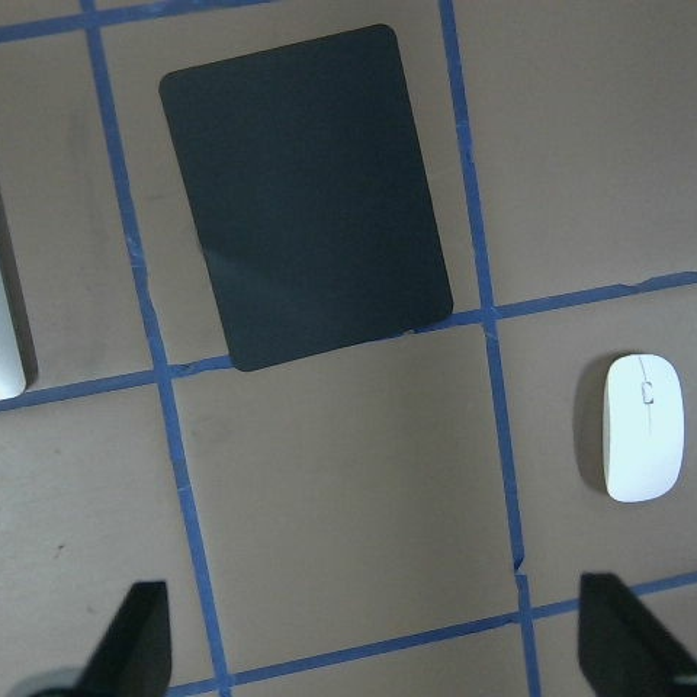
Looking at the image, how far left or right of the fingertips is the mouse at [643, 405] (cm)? 22.4 cm to the right to line up with the mouse at [643, 405].
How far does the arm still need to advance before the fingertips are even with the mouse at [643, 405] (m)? I'd say 0.333 m.
